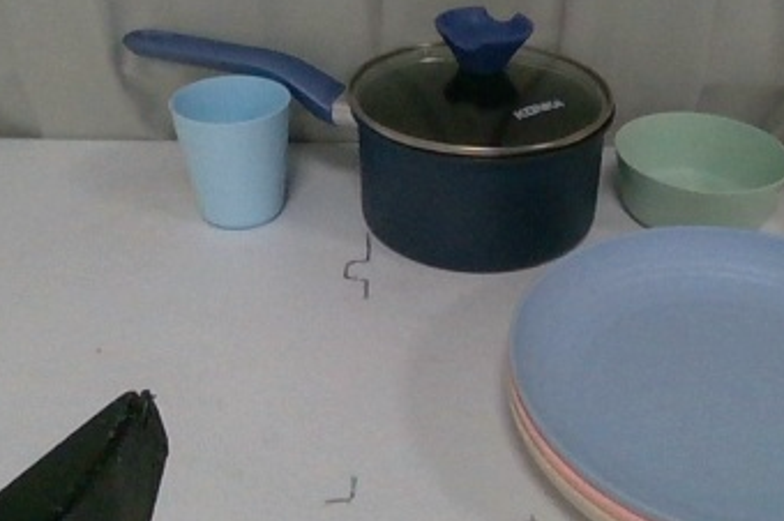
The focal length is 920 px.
**Question:** The blue plate at 729,379 is to the right of the end effector, true? (Y/N)
**Answer:** Y

**Question:** Ignoring left-right and up-down, how far ahead of the fingers along the gripper's pointing direction is the blue plate at 729,379?
**Answer:** 11.4 in

